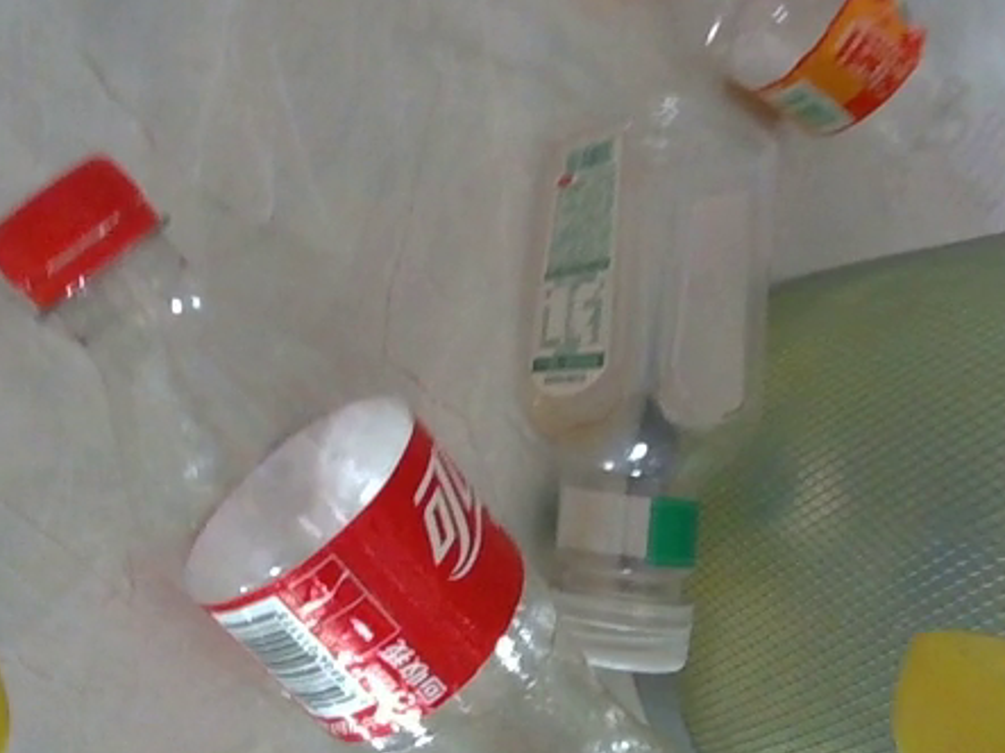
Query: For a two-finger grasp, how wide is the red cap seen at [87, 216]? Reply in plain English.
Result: To grasp the red cap seen at [87, 216], the gripper must open about 1.8 centimetres.
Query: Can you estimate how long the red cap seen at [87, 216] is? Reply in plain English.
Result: The longest side of the red cap seen at [87, 216] is approximately 2.9 centimetres.
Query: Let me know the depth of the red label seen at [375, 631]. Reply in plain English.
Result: The distance between the lens and the red label seen at [375, 631] is 17.7 centimetres.
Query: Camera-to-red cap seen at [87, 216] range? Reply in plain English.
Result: The z-distance from the camera to the red cap seen at [87, 216] is 16.2 centimetres.
